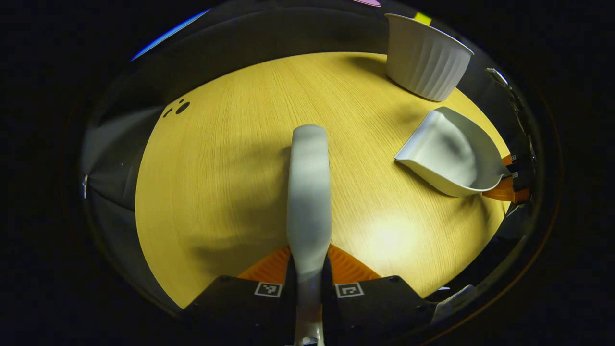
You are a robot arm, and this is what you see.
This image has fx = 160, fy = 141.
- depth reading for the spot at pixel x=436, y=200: 13.4 cm
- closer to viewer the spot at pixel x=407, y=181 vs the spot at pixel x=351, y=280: The spot at pixel x=351, y=280
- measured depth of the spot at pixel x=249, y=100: 21.1 cm
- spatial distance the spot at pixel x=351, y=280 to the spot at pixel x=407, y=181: 13.3 cm
